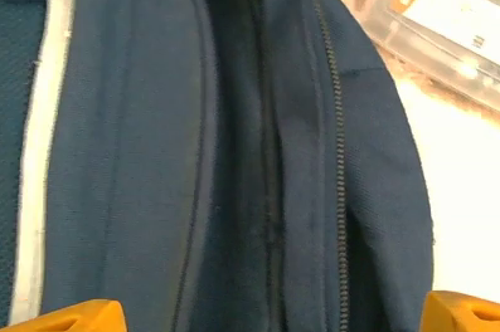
Input: To blur out the dark zipper at pixel <340, 243> for privacy, which half of the image should I blur, left or right?
Output: Right
Input: If you faced the camera, which of your ears, right or left, would be farther from the backpack at pixel <127, 107>?
Output: Left
